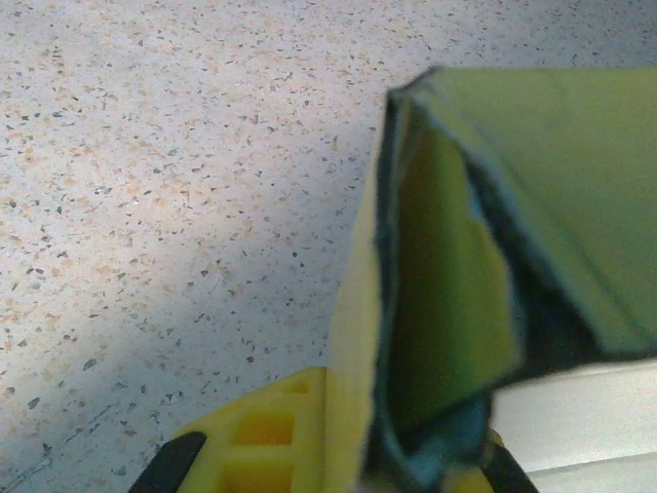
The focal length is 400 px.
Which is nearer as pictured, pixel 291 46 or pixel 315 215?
pixel 315 215

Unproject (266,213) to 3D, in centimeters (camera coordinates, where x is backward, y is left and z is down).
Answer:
(-17.2, 2.7, -1.4)

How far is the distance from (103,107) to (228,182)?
0.229 ft

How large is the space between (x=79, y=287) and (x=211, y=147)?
3.16 inches

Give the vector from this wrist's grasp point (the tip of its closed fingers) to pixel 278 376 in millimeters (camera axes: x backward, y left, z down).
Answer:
(-51, 19, 13)

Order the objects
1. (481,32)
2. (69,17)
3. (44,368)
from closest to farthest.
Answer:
1. (44,368)
2. (69,17)
3. (481,32)

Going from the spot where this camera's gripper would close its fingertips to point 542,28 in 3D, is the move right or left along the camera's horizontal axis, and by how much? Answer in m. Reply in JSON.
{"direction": "right", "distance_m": 0.144}

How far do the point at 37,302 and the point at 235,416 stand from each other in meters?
0.12

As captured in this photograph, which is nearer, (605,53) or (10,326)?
(10,326)

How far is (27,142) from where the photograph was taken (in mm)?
168

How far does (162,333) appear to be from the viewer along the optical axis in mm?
144

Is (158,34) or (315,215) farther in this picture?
(158,34)

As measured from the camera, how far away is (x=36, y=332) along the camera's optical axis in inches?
5.40

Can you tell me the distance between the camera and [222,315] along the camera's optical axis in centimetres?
15.1

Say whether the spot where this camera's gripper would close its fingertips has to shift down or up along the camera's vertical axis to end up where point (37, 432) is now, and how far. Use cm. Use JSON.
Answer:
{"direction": "down", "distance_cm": 2.5}

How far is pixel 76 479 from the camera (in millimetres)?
122

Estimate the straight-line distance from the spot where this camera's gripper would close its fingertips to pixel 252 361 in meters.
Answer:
0.06

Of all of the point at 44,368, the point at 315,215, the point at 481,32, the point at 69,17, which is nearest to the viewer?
the point at 44,368

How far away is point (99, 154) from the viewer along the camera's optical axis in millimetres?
171

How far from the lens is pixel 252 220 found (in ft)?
0.56

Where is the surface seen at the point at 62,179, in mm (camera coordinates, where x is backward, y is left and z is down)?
(-163, 110, -27)

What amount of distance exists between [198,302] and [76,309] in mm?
42

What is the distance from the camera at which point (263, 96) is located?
20.1 cm

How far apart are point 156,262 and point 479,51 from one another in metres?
0.22

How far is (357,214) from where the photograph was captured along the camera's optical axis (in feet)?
0.57

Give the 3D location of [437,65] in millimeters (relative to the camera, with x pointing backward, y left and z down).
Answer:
(-234, -64, -106)

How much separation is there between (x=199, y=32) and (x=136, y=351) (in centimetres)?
16.8
